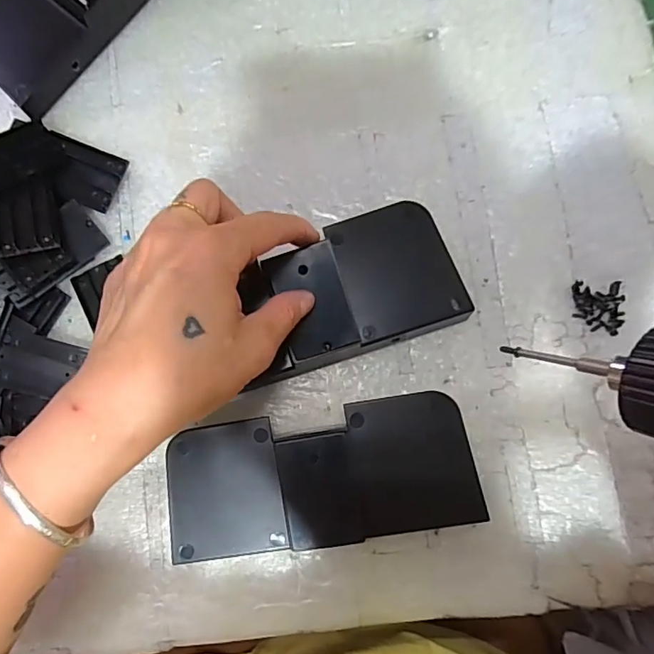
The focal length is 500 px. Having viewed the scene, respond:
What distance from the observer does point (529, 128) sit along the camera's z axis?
328 millimetres

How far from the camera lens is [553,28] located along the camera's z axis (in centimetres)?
34.2

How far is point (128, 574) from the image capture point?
0.261 metres

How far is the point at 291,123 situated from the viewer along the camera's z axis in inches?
12.89

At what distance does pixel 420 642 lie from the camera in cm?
27.5

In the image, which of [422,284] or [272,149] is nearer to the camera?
[422,284]

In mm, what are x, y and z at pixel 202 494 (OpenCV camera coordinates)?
(-70, 93, 257)

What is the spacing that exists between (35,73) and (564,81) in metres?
0.322

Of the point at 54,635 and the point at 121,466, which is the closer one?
the point at 121,466

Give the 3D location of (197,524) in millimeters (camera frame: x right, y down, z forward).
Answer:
(-72, 109, 253)

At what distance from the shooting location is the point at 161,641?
0.256m

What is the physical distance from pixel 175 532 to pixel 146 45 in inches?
12.10

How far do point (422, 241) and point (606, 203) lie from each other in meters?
0.109

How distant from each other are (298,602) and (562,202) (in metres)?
0.273

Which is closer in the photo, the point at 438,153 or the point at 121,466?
the point at 121,466

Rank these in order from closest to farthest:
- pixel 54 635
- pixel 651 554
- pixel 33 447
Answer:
pixel 33 447 → pixel 54 635 → pixel 651 554

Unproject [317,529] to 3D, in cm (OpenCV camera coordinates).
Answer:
(-0.6, 10.5, 24.4)

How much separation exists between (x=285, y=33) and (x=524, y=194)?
180 mm

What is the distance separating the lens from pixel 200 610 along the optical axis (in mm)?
260

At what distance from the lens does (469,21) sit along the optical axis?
0.343 meters

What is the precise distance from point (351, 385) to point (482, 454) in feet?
0.269

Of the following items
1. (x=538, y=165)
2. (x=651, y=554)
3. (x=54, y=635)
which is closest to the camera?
(x=54, y=635)

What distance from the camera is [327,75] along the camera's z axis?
335 millimetres
